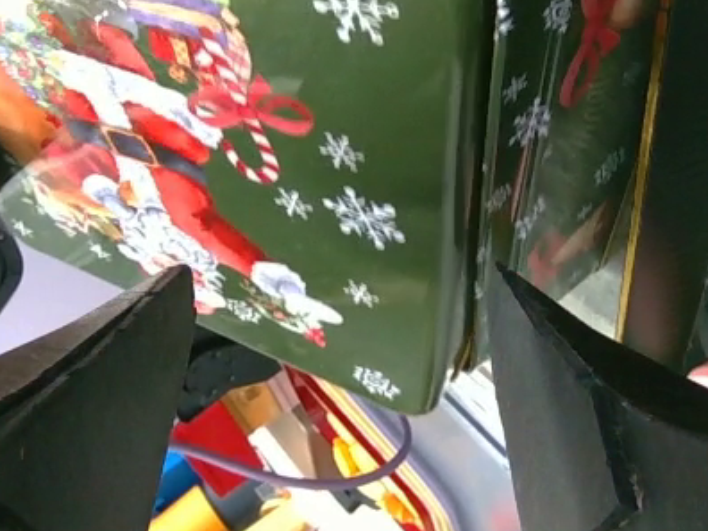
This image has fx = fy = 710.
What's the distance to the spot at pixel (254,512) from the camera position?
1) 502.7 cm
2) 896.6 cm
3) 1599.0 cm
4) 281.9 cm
4) 281.9 cm
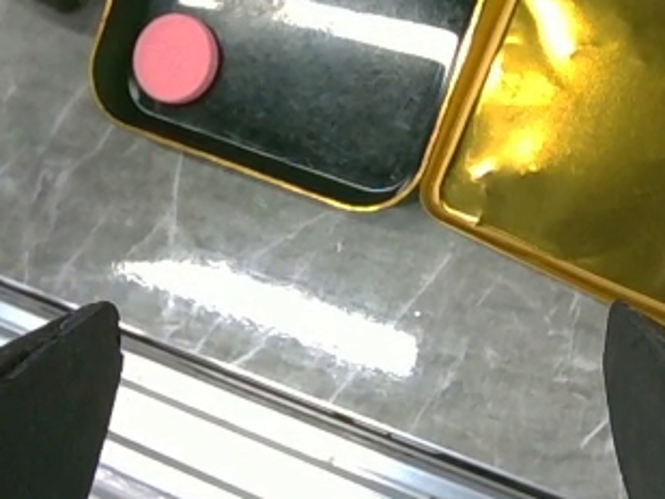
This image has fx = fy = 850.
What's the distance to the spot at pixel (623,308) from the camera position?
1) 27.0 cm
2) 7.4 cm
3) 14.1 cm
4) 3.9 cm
3) 14.1 cm
